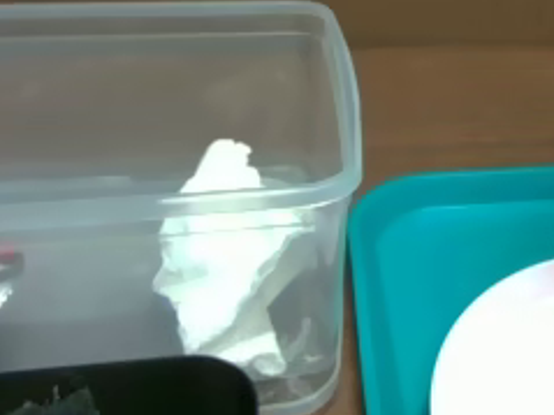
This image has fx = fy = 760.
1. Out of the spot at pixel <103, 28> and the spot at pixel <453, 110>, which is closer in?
spot at pixel <103, 28>
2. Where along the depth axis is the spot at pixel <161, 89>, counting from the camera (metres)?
0.421
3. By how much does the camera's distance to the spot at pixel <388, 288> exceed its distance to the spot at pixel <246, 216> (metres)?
0.108
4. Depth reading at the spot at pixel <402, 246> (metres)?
0.389
